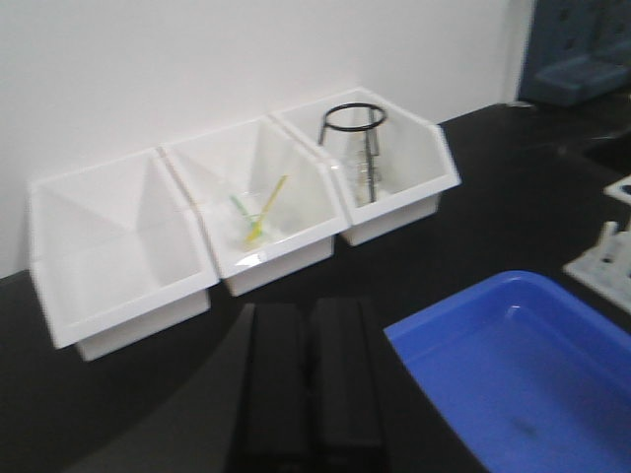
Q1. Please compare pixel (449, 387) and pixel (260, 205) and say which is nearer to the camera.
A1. pixel (449, 387)

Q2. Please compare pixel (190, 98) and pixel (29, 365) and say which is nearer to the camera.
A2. pixel (29, 365)

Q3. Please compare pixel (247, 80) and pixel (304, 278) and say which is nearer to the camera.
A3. pixel (304, 278)

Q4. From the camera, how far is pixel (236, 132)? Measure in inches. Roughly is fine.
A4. 27 inches

